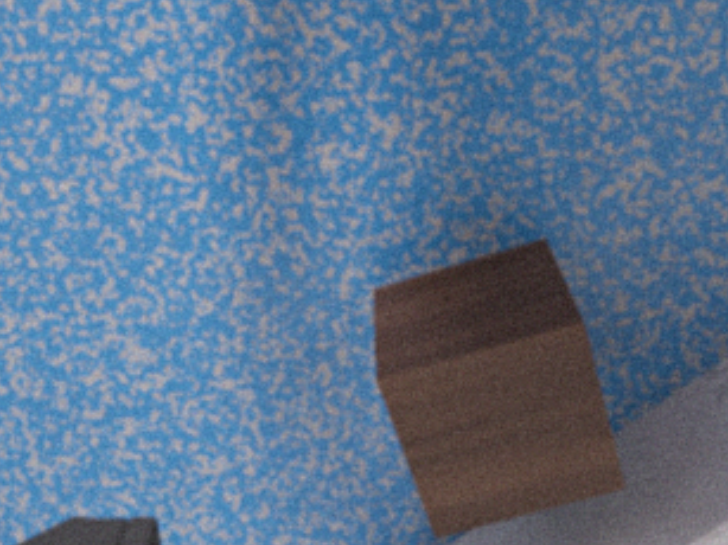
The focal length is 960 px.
The distance from the camera to the cube located at 494,389 is 0.125 m.
Measured from the camera, point 615,62 is 0.135 m away.
The cube located at 494,389 lies at a distance from point 195,470 of about 0.063 m.
